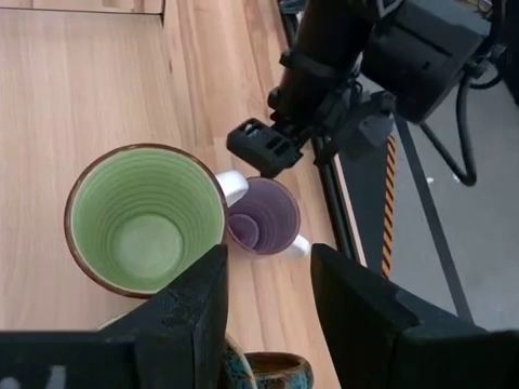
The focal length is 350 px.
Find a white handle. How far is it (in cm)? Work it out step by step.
Pixel: (233, 182)
Opposite edges: (228, 171), (239, 199)
Size in pixels = √((239 − 228)² + (199 − 171)²) = 30 px
Actual size ≈ 2.4 cm
Distance from the camera = focal length × actual size / size in pixels = 350 × 2.4 / 30 = 28.0 cm
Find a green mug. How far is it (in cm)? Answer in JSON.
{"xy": [148, 203], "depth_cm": 25.2}
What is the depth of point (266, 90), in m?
0.557
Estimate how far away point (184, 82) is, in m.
0.519
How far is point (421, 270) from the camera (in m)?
1.526
